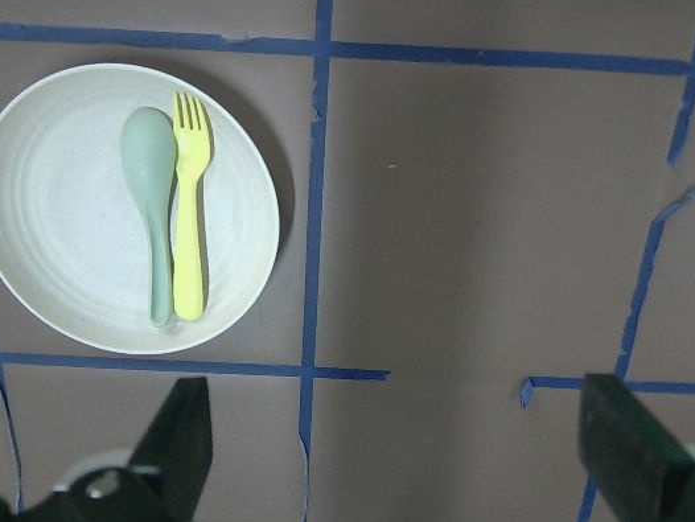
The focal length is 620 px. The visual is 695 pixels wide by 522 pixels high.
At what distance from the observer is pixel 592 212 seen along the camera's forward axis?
0.42m

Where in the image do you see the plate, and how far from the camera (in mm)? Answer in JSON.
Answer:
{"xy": [62, 243], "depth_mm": 432}

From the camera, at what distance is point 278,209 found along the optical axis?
40.1cm

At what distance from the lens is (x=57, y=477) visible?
51.7 centimetres

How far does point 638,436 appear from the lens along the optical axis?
0.380 ft

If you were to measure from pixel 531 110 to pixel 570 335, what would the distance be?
0.560 feet

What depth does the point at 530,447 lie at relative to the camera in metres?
0.50

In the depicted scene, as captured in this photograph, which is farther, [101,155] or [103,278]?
[103,278]

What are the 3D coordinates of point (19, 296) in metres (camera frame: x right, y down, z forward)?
(-0.223, 0.024, 0.422)

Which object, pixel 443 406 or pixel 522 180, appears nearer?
pixel 522 180

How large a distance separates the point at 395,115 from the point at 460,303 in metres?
0.14

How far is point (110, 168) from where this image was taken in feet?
1.36

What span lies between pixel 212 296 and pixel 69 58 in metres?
0.18

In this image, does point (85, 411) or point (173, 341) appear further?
point (85, 411)

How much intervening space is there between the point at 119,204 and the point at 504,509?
39.1 cm

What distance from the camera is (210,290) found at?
1.439ft

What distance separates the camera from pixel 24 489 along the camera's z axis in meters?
0.52

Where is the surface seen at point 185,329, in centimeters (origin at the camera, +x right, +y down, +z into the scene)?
(-11.6, 4.9, 44.5)
